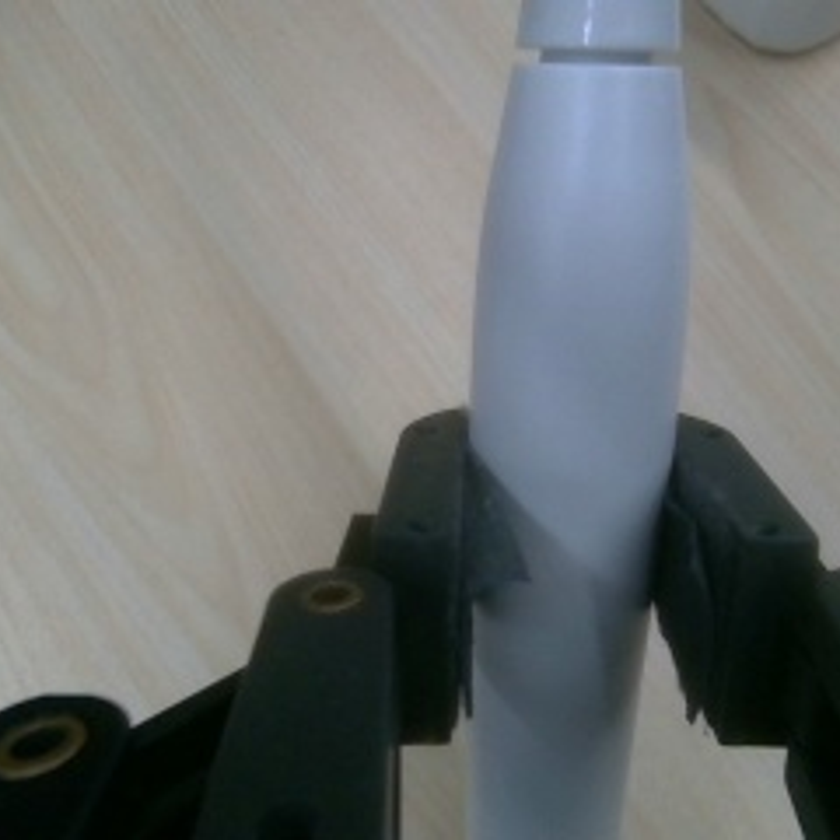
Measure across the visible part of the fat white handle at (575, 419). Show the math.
True size ≈ 2.3 cm
Endpoints: (469, 414), (672, 425)
Size in pixels = √((672 - 469)² + (425 - 414)²) = 203 px
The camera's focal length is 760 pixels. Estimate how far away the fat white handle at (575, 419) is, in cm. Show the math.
Depth = focal length · true size / size in pixels = 760 · 2.3 / 203 = 8.6 cm
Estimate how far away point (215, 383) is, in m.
0.206
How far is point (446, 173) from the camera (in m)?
0.226
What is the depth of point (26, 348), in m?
0.207
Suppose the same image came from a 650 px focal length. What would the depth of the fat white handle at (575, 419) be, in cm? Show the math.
Depth = focal length · true size / size in pixels = 650 · 2.3 / 203 = 7.4 cm
